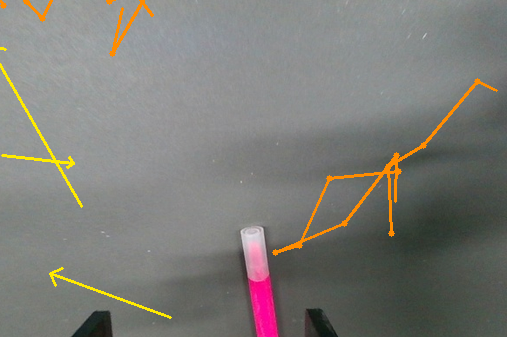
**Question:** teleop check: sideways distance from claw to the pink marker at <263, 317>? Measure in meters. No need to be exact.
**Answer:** right by 0.03 m

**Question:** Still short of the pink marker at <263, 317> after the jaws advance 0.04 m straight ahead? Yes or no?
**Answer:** yes

